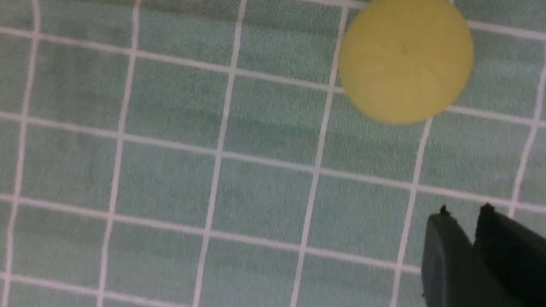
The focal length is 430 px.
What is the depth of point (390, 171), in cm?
20.5
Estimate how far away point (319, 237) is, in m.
0.211
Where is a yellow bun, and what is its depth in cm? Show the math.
Pixel: (405, 58)
Endpoints: (357, 107), (456, 8)
Size in pixels = √((456 − 357)² + (107 − 8)²) = 140 px
Real size ≈ 5.6 cm
Distance from the camera = focal length × real size / size in pixels = 430 × 5.6 / 140 = 17.2 cm
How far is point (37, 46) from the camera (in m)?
0.228
